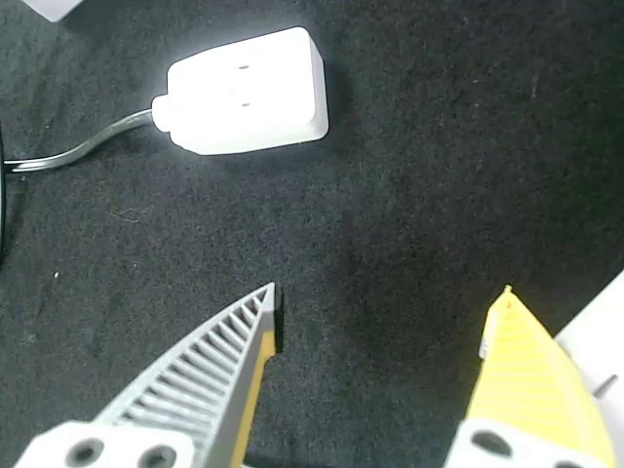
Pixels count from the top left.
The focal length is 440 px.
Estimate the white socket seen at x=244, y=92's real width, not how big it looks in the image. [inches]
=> 1 in.
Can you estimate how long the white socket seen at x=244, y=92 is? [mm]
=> 51 mm.
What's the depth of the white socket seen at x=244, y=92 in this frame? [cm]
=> 12 cm.
